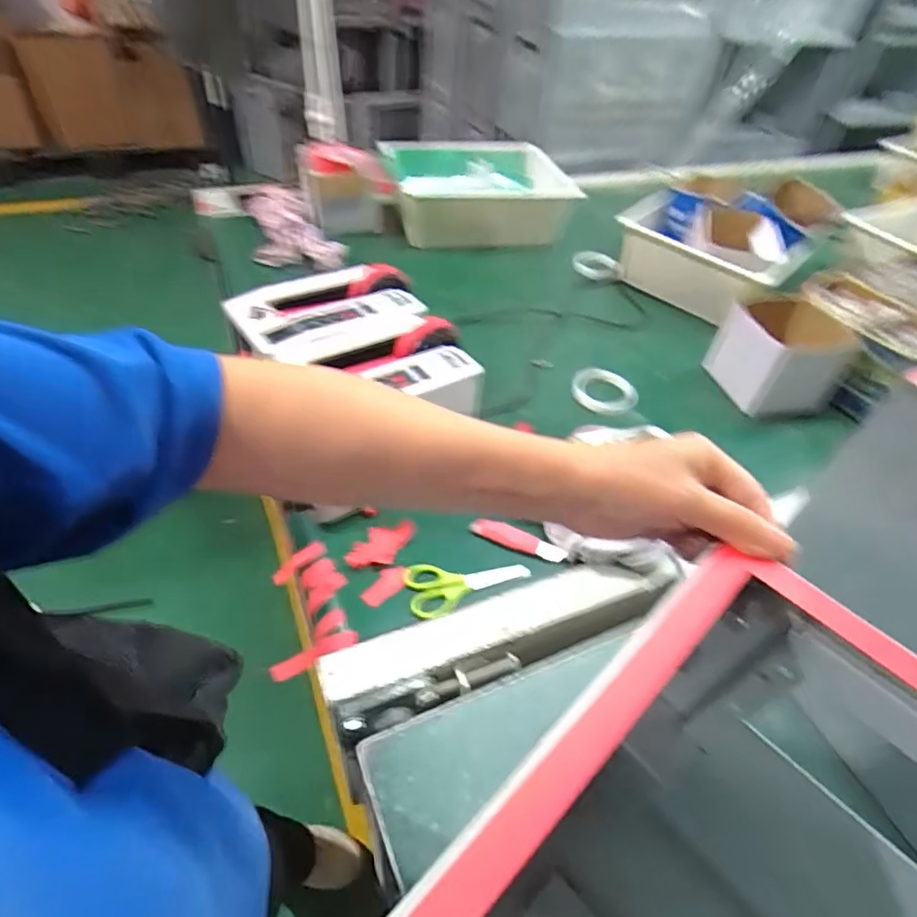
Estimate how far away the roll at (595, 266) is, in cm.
112.6
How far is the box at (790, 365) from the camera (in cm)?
85.4
